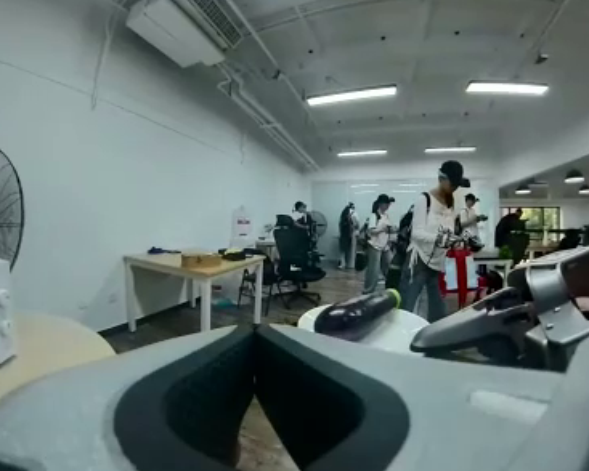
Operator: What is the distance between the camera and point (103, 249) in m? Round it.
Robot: 1.7 m
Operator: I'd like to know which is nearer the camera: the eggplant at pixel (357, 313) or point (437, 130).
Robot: the eggplant at pixel (357, 313)
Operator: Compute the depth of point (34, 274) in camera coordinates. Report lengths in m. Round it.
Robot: 1.1 m
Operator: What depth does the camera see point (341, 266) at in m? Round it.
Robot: 6.3 m
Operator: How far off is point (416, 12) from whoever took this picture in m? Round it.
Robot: 2.2 m
